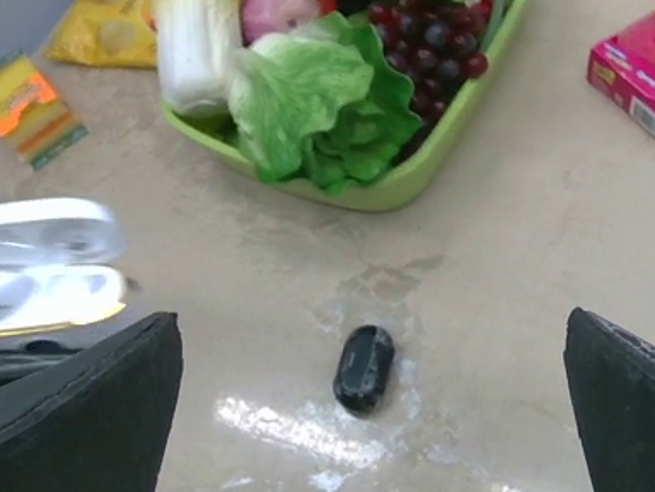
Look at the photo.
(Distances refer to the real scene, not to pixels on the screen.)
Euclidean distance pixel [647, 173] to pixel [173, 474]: 45.1 cm
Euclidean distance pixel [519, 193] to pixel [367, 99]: 17.2 cm
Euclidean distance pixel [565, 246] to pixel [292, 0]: 32.1 cm
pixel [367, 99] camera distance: 47.7 cm
